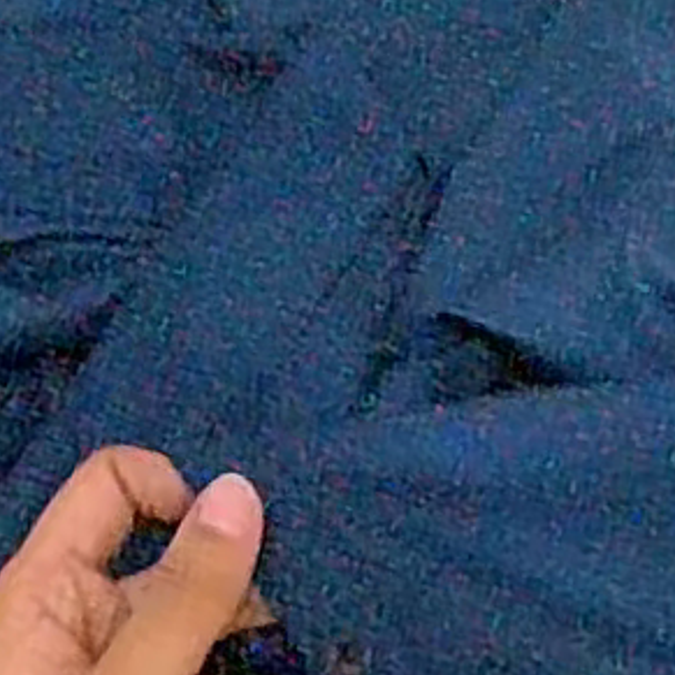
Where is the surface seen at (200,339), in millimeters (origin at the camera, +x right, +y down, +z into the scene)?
(-43, 0, 417)

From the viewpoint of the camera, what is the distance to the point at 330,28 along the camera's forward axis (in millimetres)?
476

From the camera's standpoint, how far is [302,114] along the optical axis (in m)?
0.450

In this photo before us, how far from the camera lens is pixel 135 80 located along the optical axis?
0.467 m

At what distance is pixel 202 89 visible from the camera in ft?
1.516

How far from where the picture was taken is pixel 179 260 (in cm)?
43.4

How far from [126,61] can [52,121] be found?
0.126 ft

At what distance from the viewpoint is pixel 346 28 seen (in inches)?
18.72

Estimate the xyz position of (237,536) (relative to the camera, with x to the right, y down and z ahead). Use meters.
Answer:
(-0.023, 0.045, 0.306)

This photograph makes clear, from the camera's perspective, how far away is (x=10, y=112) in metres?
0.450

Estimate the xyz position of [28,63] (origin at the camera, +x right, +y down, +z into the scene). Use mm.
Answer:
(-111, -98, 464)

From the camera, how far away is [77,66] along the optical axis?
467 mm

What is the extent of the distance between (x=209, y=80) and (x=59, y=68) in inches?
2.15

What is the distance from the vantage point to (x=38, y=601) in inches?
11.77
